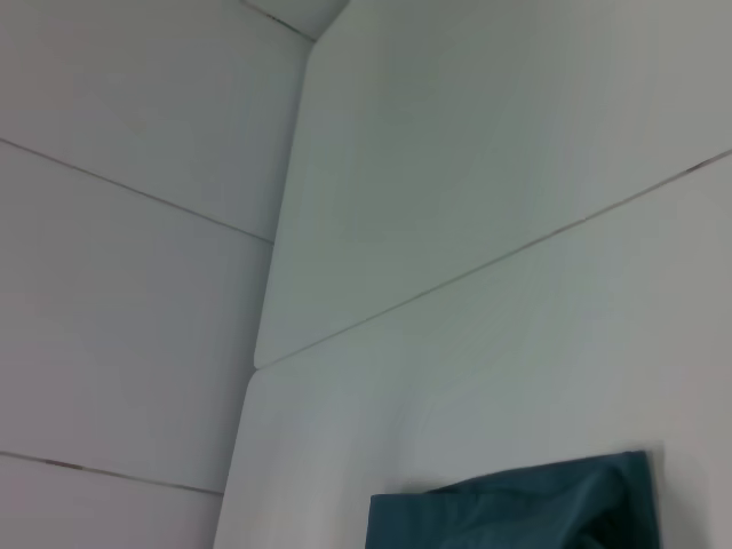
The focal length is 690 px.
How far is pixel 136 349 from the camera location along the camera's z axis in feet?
3.129

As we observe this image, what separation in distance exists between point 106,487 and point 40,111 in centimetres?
51.5

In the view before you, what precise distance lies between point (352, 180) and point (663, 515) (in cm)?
60.9

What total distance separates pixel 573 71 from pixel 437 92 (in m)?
0.224

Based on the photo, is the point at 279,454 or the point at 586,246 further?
the point at 279,454

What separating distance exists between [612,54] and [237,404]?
27.75 inches

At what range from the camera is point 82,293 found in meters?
0.935

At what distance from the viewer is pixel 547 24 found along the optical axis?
624mm

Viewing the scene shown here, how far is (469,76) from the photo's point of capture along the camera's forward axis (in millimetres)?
716

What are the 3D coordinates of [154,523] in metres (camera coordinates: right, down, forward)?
(-0.285, 0.322, 0.915)

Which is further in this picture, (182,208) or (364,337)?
(182,208)

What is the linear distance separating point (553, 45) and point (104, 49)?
704mm

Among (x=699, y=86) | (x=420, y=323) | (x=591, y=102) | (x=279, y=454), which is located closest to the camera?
(x=699, y=86)

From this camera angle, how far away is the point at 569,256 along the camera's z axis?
0.502 metres

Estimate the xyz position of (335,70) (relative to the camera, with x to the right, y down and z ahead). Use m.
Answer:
(-0.058, -0.326, 1.093)

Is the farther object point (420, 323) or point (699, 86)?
point (420, 323)

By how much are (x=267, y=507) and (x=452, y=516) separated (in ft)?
1.154

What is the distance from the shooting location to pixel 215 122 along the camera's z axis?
110.4 cm

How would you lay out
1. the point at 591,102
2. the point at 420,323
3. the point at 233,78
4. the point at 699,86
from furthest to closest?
the point at 233,78 → the point at 420,323 → the point at 591,102 → the point at 699,86

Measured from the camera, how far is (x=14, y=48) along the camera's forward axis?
95.6cm

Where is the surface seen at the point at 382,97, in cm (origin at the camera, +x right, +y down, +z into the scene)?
(1.3, -23.3, 89.8)

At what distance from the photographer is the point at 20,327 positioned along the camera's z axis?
882mm

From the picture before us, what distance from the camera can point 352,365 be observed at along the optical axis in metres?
0.737
